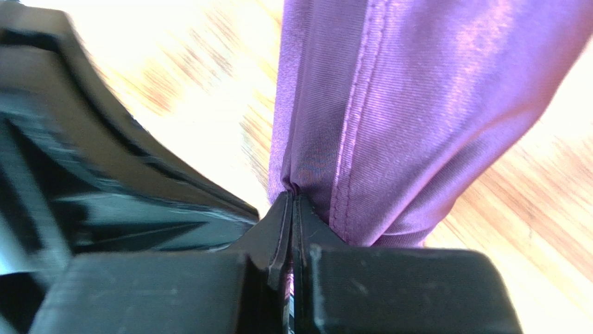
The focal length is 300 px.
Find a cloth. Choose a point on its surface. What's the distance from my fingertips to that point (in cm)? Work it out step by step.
Where the fingertips would meet: at (291, 200), depth ≈ 14.9 cm
Cloth: at (419, 79), depth ≈ 10.5 cm
Forward = object depth - fingertip depth = 10.5 - 14.9 = -4.4 cm
Right of the fingertips ≈ 4.5 cm
Down from the fingertips ≈ -4.8 cm
Distance = √(forward² + right² + down²) = √((-4.4)² + 4.5² + (-4.8)²) = 7.9 cm
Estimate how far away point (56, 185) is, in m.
0.081
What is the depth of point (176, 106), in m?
0.179
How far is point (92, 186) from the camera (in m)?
0.088
